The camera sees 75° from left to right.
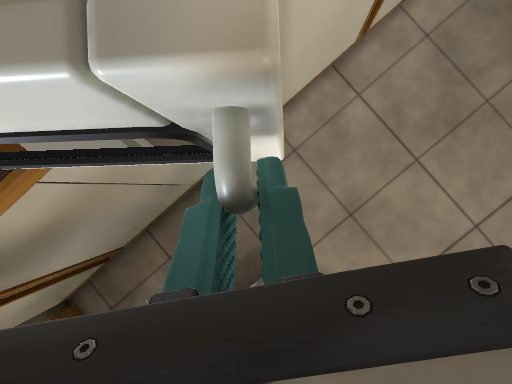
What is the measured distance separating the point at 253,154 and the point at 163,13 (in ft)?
0.587

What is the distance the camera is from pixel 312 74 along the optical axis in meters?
1.058

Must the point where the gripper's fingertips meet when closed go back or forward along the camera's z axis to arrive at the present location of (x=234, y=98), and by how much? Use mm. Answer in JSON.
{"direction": "back", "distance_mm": 61}

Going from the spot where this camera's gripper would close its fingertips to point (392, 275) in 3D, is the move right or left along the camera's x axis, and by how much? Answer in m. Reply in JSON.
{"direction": "right", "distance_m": 0.029}

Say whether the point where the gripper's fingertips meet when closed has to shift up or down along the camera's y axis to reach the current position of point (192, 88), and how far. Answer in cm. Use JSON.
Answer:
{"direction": "up", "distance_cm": 2.0}

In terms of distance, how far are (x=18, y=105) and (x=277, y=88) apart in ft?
0.236

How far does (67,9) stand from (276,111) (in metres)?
0.063

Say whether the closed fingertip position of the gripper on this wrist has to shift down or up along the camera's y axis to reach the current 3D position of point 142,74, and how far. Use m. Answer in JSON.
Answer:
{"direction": "up", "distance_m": 0.020}

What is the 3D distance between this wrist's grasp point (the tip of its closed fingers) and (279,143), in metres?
0.049

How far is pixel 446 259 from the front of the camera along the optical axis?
6.2cm

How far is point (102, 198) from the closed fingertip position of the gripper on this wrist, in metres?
0.577

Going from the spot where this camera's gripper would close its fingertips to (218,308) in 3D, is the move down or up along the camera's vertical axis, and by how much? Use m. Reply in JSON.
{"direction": "down", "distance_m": 0.027}

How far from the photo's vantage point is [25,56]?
7.2 cm

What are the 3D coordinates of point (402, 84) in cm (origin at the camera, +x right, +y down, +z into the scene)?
(51.5, -37.8, 117.8)

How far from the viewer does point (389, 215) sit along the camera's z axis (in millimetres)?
1189

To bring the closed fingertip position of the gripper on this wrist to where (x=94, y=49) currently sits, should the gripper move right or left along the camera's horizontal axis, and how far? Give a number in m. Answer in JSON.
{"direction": "left", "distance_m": 0.030}

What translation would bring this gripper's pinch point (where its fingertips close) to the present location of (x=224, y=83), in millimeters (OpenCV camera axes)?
(-3, -20, -75)

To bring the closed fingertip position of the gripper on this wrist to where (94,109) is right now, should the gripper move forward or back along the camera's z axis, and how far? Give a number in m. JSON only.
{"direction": "back", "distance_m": 0.053}

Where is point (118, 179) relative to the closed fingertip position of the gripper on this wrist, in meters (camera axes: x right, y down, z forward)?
(-0.253, -0.018, 0.474)

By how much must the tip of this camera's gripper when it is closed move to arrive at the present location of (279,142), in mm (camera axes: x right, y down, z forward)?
(17, -23, 35)
